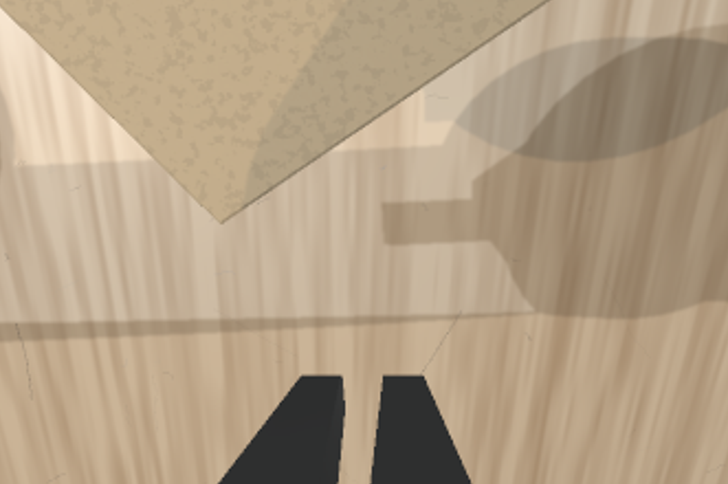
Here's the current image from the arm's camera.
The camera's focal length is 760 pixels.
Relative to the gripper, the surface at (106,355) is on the left.
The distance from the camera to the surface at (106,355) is 21.9cm.
